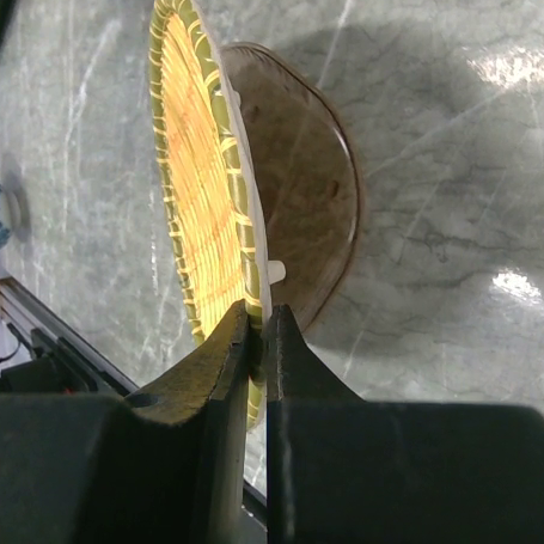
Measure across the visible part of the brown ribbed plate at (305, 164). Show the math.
Physical span ≈ 12.2 cm
Opposite edges: (278, 57), (328, 298)
Span in the image = √((328 - 278)² + (298 - 57)²) = 246 px
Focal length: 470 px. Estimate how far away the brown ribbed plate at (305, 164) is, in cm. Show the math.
Distance = focal length · physical span / span in the image = 470 · 12.2 / 246 = 23.3 cm
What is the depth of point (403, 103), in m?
0.19
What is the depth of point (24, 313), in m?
0.70
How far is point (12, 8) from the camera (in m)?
0.50
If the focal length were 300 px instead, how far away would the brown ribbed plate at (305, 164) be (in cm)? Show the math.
Distance = focal length · physical span / span in the image = 300 · 12.2 / 246 = 14.9 cm
